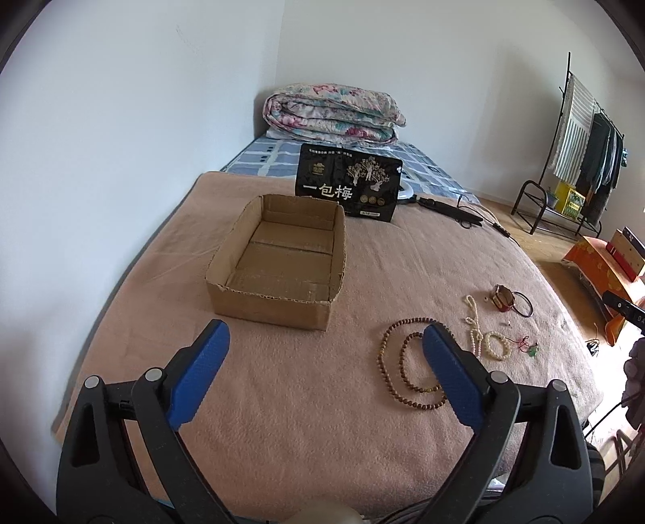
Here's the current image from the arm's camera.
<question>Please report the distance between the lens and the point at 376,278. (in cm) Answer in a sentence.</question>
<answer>The depth is 41.4cm.</answer>
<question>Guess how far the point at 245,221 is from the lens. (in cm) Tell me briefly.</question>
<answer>Roughly 42.2cm.</answer>
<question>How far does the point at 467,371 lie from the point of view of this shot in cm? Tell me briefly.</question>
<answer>About 7.0cm from the camera.</answer>
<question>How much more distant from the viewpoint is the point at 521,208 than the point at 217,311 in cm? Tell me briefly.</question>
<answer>About 150.5cm.</answer>
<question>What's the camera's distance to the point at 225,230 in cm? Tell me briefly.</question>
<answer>47.2cm from the camera.</answer>
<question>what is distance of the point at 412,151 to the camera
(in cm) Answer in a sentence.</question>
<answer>That's 142.0cm.</answer>
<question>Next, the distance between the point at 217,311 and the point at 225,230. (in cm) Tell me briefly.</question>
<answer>approx 20.9cm</answer>
